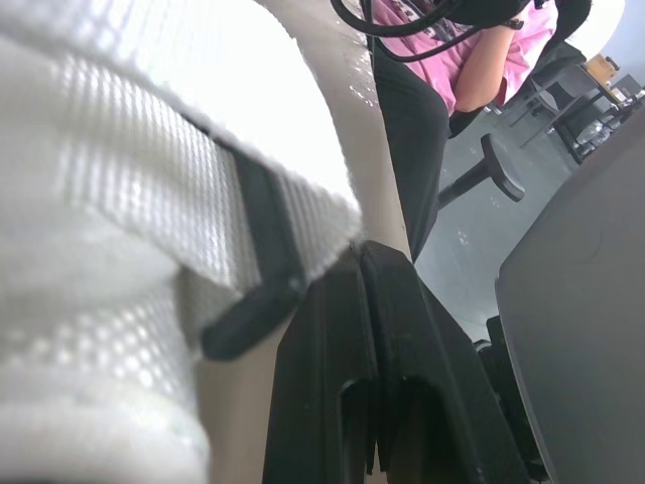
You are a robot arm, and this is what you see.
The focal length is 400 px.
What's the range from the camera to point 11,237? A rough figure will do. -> 0.08 m
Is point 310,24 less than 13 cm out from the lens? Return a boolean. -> False
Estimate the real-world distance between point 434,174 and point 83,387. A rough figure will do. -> 0.70 m
